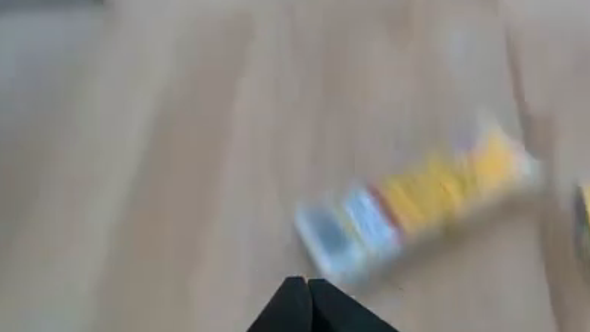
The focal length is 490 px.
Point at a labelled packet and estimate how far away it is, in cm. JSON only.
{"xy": [360, 226], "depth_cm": 19.0}
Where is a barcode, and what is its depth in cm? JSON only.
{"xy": [334, 240], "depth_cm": 18.9}
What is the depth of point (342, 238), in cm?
18.9
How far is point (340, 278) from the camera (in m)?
0.18
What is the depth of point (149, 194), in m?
0.24
